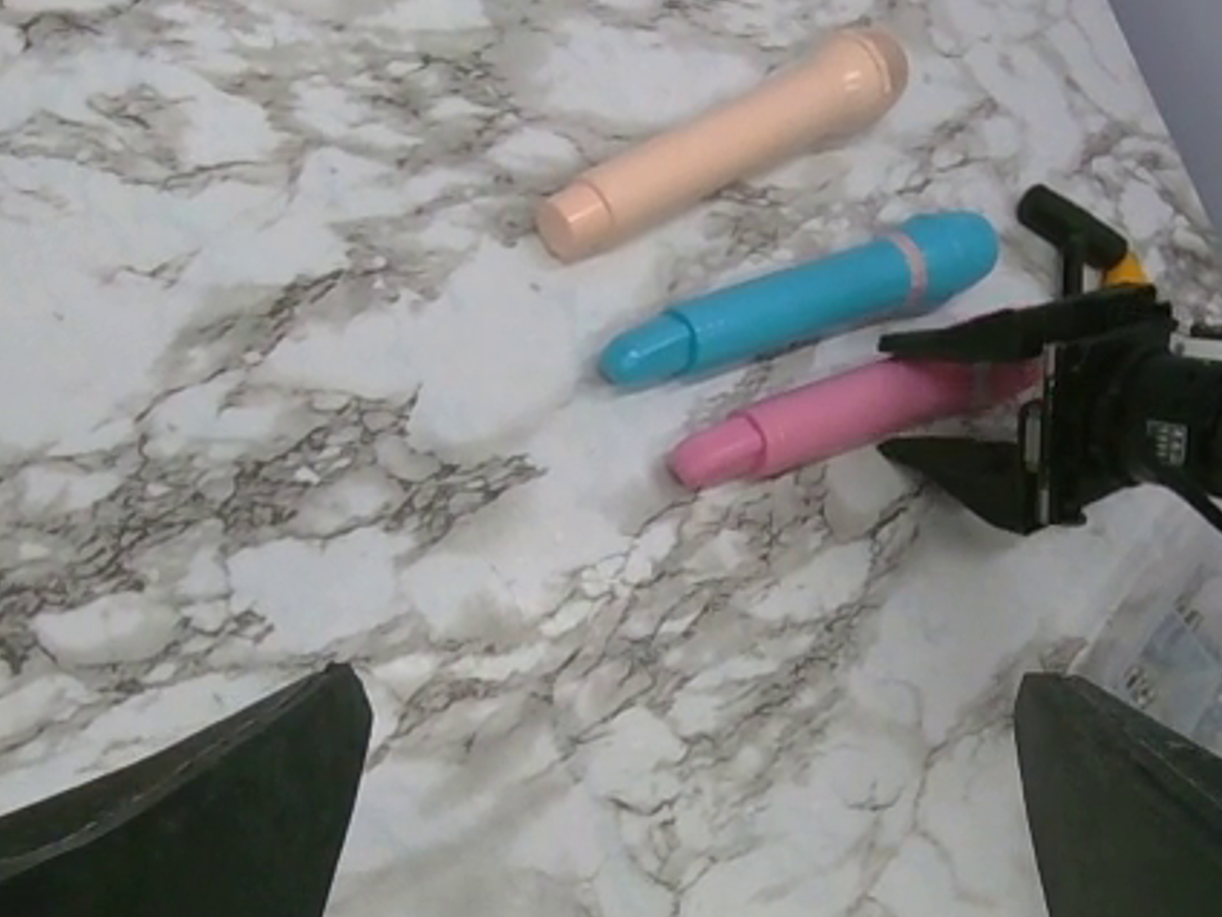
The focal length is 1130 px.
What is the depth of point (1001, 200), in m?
0.661
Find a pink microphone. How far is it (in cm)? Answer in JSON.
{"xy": [848, 410], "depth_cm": 51.1}
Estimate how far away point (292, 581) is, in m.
0.392
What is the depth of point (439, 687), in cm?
40.9
